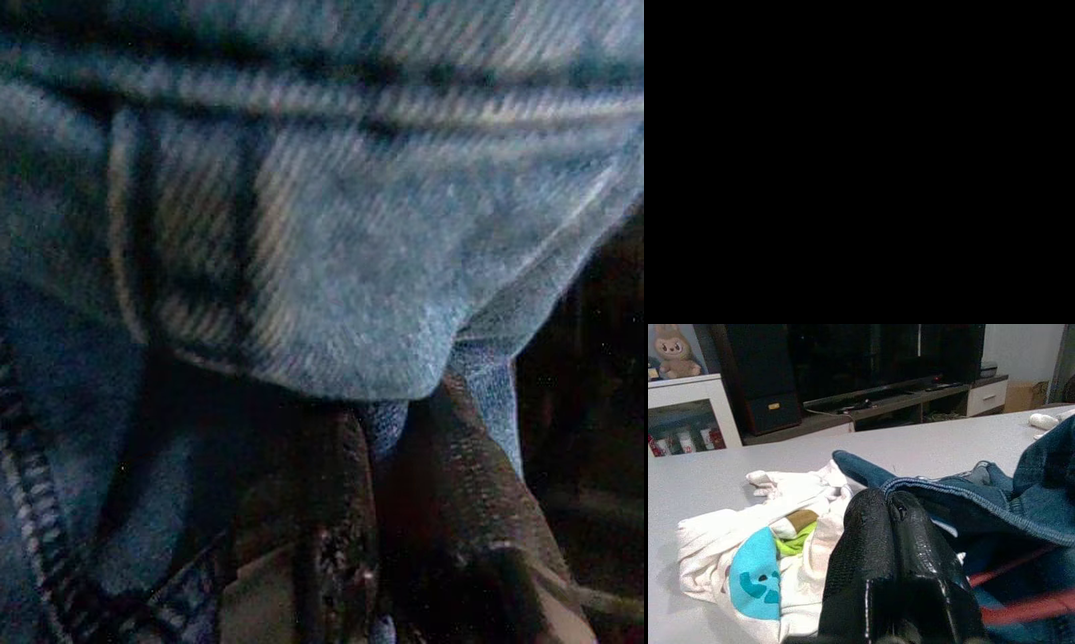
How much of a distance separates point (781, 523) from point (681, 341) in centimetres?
121.2

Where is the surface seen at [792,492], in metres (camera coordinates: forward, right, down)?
(0.329, -0.085, 0.010)

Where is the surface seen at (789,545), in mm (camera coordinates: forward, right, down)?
(274, -75, 62)

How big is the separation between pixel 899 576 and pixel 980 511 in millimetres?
52

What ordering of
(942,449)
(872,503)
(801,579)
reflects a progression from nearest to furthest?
(872,503), (801,579), (942,449)

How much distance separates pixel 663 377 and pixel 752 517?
1.151m

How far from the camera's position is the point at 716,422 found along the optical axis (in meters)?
1.037

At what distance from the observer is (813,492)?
0.326m

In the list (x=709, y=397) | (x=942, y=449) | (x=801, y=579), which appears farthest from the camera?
(x=709, y=397)

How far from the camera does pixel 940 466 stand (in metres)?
0.483

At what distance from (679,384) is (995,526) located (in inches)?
44.59

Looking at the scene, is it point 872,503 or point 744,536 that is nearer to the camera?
point 872,503

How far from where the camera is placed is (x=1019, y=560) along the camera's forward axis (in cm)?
11.0

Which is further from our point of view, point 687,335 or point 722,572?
point 687,335

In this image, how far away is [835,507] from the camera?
32.0cm

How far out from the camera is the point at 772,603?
0.215 metres

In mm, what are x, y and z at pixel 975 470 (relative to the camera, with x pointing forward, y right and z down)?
(374, 153, -19)

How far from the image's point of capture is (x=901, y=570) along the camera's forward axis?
62 millimetres

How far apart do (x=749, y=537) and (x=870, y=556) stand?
0.223m

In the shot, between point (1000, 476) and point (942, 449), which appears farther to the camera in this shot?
point (942, 449)

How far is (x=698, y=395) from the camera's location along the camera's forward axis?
3.186 feet

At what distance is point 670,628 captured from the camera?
0.228 metres

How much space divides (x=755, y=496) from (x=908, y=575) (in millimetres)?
431
